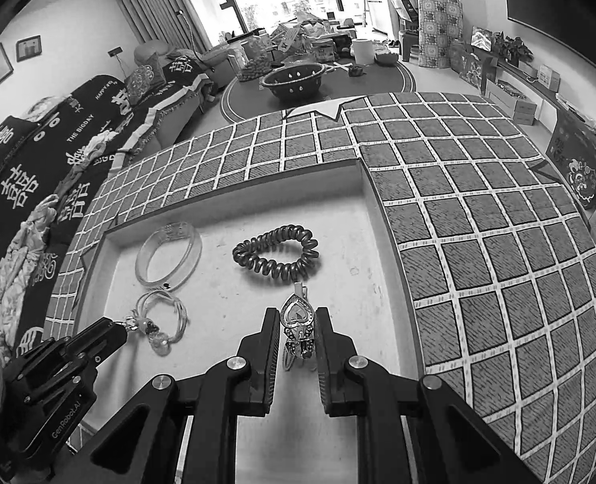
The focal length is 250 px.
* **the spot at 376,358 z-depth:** 5.0 inches
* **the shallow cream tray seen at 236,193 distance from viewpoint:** 7.8 inches
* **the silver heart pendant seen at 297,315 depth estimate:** 5.1 inches
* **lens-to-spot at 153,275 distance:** 8.2 inches
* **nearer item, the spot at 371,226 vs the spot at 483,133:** the spot at 371,226
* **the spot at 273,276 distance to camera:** 6.5 inches
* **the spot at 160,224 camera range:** 8.7 inches
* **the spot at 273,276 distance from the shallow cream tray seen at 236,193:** 3.2 inches
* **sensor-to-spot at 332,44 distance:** 28.9 inches
